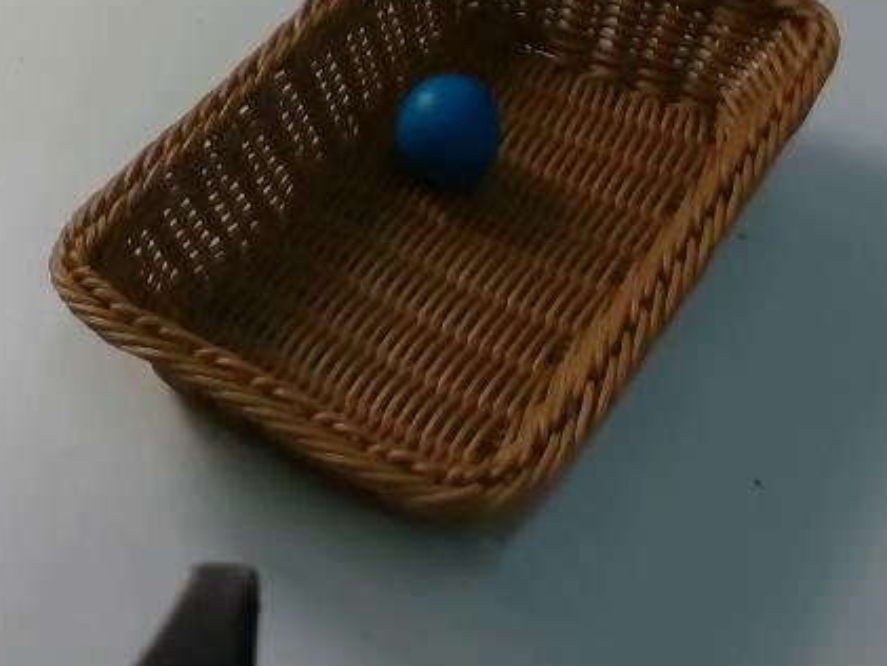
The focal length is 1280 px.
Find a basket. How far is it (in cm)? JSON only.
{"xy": [268, 403], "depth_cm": 41.2}
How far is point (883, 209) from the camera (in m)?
0.540
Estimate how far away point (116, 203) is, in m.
0.467
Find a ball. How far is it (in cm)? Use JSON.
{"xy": [447, 127], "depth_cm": 50.6}
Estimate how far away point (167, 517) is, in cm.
45.4
